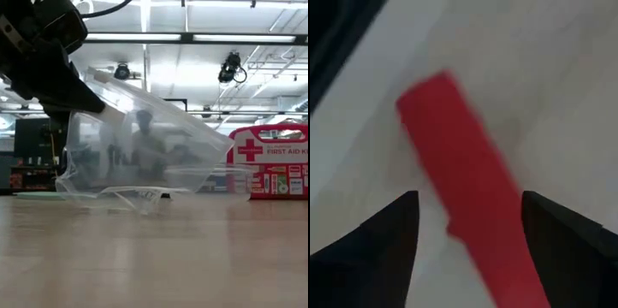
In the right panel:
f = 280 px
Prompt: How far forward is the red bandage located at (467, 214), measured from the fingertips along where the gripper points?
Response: 3.0 cm

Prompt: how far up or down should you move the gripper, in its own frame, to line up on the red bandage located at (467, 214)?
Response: down by 2.5 cm

